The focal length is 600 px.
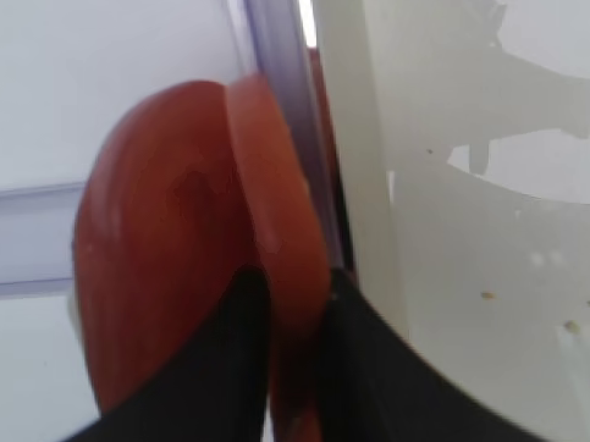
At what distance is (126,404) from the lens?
0.073 meters

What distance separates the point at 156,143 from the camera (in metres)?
0.106

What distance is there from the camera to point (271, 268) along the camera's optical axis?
0.098 m

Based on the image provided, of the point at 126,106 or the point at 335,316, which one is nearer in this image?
the point at 335,316

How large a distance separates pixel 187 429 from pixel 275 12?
0.340ft

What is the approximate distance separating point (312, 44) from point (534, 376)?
0.112 m

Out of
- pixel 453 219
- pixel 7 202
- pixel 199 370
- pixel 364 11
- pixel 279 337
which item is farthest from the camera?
pixel 7 202

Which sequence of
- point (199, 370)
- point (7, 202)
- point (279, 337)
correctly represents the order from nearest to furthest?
point (199, 370)
point (279, 337)
point (7, 202)

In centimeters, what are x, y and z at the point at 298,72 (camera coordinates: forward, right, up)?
(14.6, 0.1, 3.7)

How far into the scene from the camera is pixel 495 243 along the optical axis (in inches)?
6.19

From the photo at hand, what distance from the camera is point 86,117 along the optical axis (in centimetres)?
16.2

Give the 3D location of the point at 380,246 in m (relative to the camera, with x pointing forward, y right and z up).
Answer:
(0.160, 0.023, -0.007)

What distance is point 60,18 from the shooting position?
150 millimetres

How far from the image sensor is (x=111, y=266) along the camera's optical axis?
0.326 ft

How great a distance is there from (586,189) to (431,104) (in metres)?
0.043

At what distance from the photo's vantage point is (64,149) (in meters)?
0.168

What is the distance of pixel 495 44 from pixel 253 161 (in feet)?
0.230

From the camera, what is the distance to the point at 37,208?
0.178 m

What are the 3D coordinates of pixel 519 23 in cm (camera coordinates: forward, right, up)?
(13.2, 5.0, 4.4)

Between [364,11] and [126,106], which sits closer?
[364,11]

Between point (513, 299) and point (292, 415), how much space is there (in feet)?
0.270

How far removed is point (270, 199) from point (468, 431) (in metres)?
0.046

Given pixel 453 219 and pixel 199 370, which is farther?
pixel 453 219
